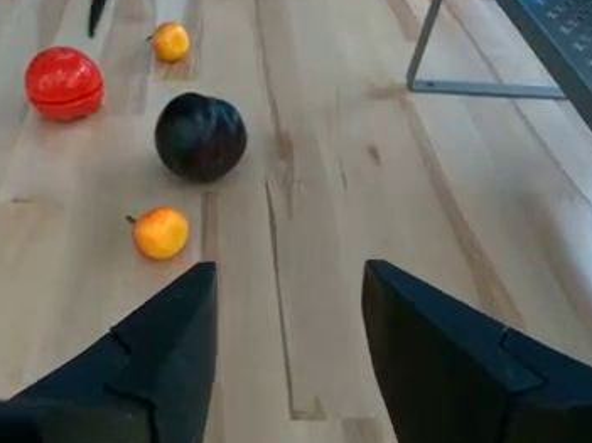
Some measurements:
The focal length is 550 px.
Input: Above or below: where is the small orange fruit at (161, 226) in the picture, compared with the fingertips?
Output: above
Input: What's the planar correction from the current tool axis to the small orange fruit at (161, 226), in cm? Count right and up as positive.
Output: [-6.1, -6.9]
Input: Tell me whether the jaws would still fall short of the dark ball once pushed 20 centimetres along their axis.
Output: yes
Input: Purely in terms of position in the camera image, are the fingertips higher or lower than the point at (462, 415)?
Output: higher
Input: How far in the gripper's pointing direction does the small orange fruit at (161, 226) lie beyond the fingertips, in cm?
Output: 19.4
